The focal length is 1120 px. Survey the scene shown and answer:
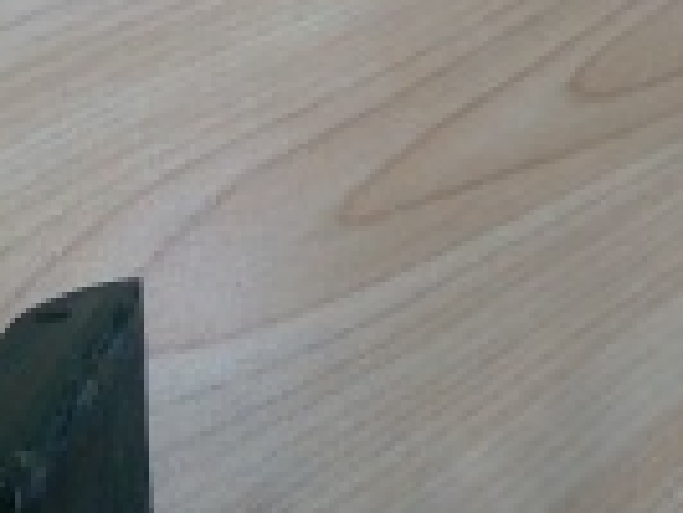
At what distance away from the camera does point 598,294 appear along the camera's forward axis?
0.153 metres

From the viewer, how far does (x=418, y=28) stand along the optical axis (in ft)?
0.590

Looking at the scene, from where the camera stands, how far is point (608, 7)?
19.5 centimetres

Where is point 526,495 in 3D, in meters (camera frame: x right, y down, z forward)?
(0.022, 0.028, 0.131)

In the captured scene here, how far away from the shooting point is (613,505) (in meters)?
0.132

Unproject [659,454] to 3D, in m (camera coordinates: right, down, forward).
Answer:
(0.040, 0.025, 0.139)

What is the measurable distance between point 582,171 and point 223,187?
0.180 feet

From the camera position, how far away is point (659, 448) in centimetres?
13.9

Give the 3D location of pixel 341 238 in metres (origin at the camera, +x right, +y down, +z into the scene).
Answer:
(0.000, -0.002, 0.149)

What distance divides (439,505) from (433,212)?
0.148 feet

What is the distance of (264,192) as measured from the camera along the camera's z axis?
15.1cm

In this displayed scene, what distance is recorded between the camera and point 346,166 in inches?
6.20

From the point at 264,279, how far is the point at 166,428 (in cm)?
2.5

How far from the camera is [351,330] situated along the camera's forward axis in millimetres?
140

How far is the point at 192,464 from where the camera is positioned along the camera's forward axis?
12.3 centimetres

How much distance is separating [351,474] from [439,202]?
0.046 meters
